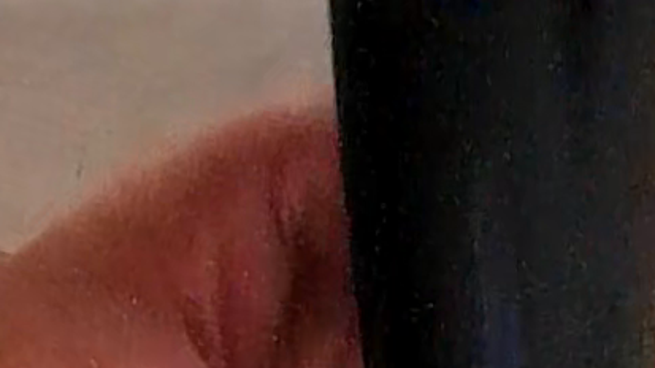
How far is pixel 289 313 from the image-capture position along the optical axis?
0.471 feet

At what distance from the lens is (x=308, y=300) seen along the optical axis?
0.142m

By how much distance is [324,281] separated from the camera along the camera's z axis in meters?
0.140

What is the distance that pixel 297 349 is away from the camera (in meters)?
0.146

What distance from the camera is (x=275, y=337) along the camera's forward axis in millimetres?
146
